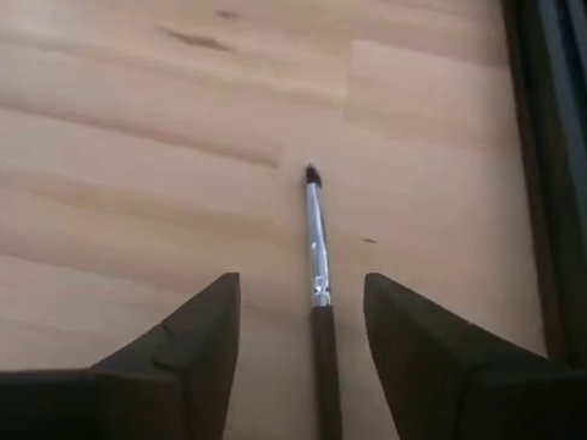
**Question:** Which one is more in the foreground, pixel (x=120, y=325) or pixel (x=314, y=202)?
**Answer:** pixel (x=120, y=325)

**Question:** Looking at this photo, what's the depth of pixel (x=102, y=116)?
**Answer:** 14.6 cm

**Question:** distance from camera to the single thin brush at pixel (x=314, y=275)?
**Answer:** 13.3 cm

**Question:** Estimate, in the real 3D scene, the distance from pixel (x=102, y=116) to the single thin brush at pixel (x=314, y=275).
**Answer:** 9.9 cm

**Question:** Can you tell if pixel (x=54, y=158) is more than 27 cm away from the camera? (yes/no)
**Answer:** no

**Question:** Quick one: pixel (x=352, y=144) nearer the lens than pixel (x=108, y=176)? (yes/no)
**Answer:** no

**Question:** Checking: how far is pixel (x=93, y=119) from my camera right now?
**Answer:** 14.5 cm

